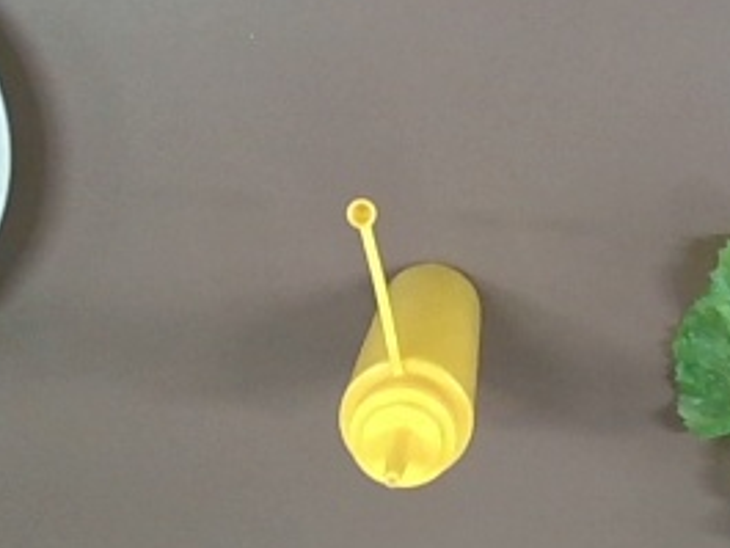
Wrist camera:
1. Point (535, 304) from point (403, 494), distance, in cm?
As the crow flies, point (535, 304) to point (403, 494) is 11.9 cm.
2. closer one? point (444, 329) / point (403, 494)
Of point (444, 329) and point (403, 494), the camera is closer to point (444, 329).
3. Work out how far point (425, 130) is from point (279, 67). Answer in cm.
Taking depth into account, point (425, 130) and point (279, 67) are 7.3 cm apart.
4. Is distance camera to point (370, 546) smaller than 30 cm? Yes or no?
no
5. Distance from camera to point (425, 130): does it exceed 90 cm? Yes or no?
no
